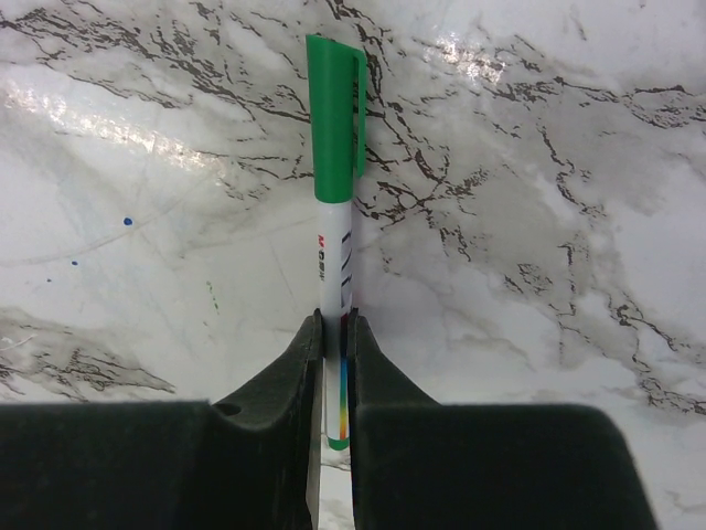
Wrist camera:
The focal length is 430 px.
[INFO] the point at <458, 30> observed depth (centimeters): 11.0
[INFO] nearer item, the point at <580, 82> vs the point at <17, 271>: point at <580, 82>
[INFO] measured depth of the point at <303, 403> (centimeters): 8.9
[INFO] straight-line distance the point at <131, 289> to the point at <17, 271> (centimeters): 3.9
